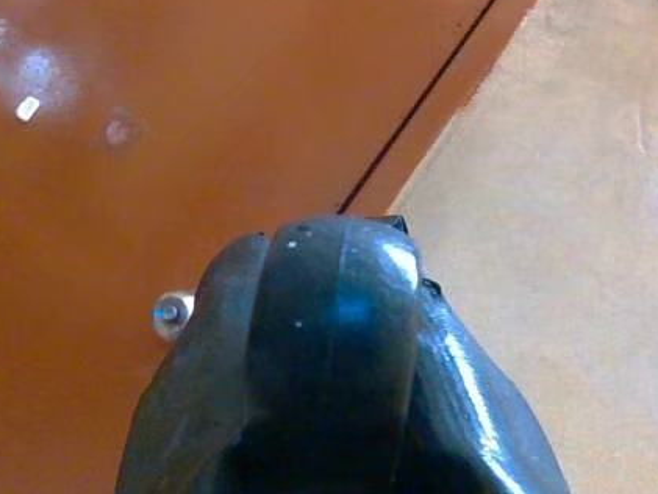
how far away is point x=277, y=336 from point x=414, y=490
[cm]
2.0

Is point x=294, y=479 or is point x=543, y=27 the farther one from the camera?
point x=543, y=27

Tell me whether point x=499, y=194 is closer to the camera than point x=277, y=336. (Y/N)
N.

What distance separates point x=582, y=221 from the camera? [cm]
58.2

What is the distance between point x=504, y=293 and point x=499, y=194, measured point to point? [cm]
9.5

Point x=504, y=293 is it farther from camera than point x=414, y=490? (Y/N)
Y.

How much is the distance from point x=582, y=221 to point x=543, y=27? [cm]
20.7

